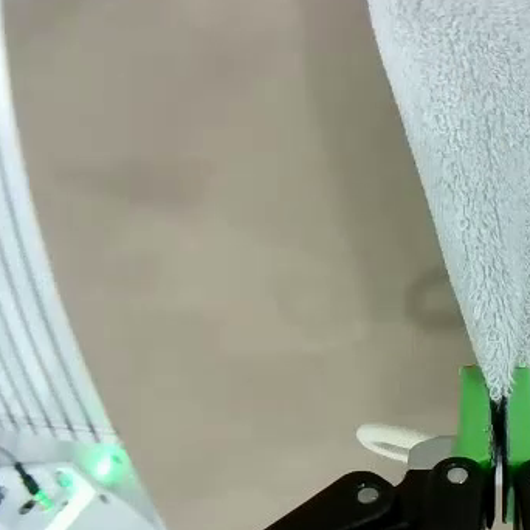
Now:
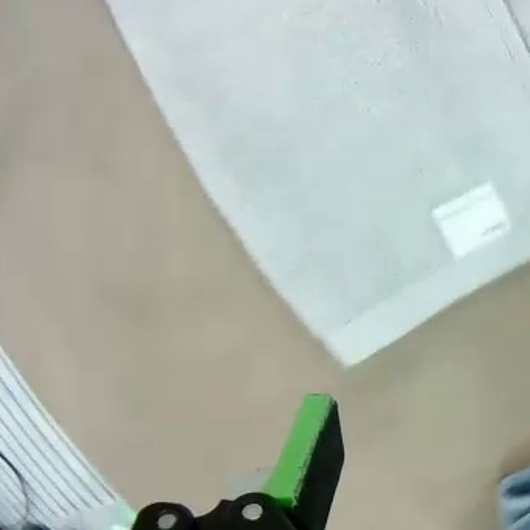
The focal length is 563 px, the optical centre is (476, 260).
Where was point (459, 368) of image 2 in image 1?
out of view
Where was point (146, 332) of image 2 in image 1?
[361, 274]
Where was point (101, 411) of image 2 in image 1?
[184, 365]
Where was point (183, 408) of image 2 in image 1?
[354, 407]
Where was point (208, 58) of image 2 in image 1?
out of view
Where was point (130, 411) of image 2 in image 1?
[245, 382]
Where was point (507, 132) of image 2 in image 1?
out of view
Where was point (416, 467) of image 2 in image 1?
out of view
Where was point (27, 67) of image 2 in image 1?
out of view
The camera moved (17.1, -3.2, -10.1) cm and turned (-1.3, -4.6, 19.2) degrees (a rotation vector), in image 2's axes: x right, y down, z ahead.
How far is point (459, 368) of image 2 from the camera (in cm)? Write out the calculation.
In image 1: out of view, so can't triangulate
Depth ≈ 30.3 cm
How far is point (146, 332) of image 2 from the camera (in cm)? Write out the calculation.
In image 1: (361, 274)
Lens distortion: too large to triangulate
Depth ≈ 28.7 cm
